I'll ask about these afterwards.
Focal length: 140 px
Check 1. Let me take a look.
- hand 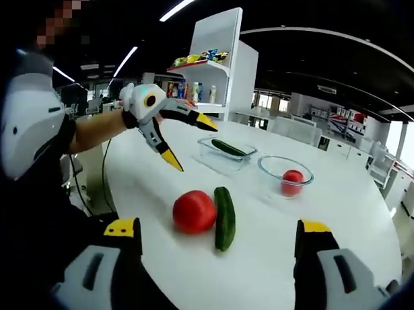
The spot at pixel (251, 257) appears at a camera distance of 17.9 cm.
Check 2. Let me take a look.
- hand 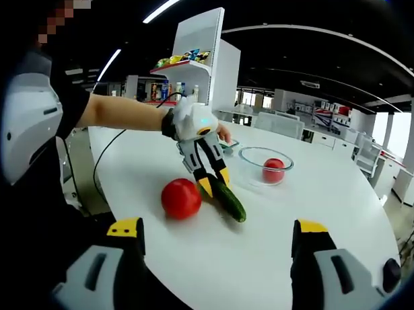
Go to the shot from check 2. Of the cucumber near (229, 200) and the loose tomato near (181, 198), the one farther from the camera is the cucumber.
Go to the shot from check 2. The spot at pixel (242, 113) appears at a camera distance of 265.9 cm.
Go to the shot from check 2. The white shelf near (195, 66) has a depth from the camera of 107.4 cm.
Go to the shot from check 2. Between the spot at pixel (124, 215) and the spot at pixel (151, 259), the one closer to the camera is the spot at pixel (151, 259).
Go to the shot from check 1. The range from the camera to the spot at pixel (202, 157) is 53.9 cm.
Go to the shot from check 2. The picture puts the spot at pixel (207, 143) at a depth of 31.6 cm.
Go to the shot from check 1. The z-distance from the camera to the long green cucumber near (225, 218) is 23.1 cm.
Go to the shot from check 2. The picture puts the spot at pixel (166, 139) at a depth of 70.7 cm.
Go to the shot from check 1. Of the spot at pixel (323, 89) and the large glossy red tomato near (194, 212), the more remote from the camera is the spot at pixel (323, 89).
